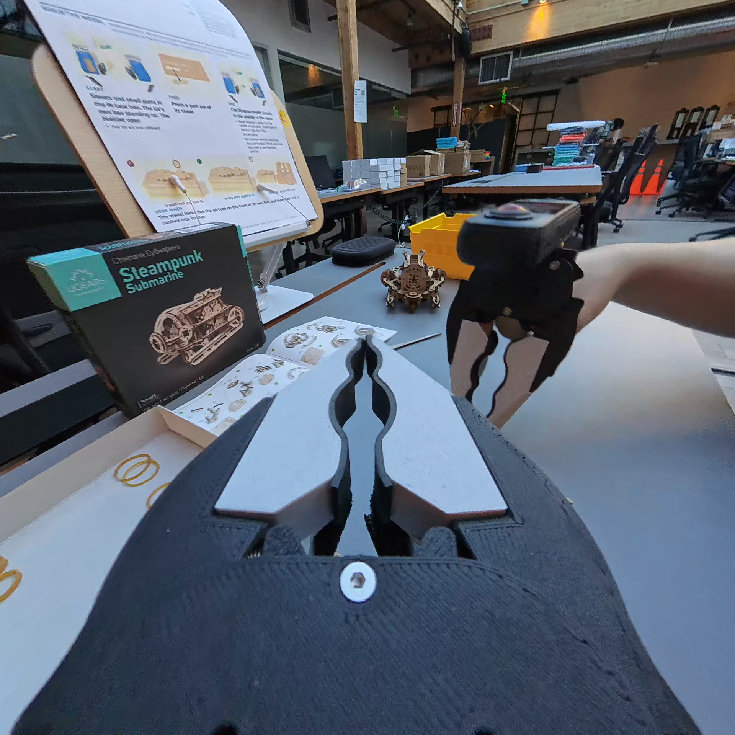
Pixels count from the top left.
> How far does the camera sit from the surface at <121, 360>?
About 306 millimeters
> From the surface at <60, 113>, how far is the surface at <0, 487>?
About 366 millimeters
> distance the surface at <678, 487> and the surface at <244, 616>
About 338 millimeters
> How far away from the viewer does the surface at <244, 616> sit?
About 47 millimeters
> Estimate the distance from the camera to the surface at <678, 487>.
About 246 millimeters
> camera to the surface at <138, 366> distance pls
About 322 millimeters
